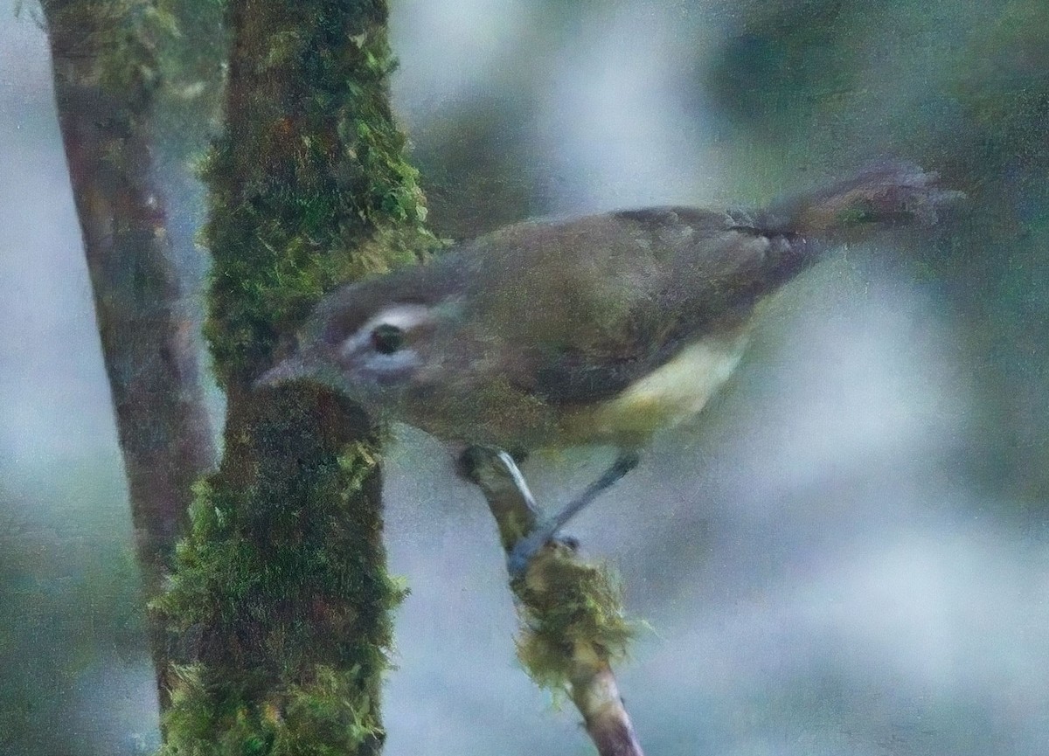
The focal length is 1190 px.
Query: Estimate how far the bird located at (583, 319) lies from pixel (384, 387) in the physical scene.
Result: 34 mm
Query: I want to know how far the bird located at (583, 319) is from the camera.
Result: 190 mm
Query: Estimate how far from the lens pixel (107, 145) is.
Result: 205 mm
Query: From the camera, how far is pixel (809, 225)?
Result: 184 mm
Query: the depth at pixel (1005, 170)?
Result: 181 mm
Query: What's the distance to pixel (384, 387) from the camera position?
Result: 187 mm
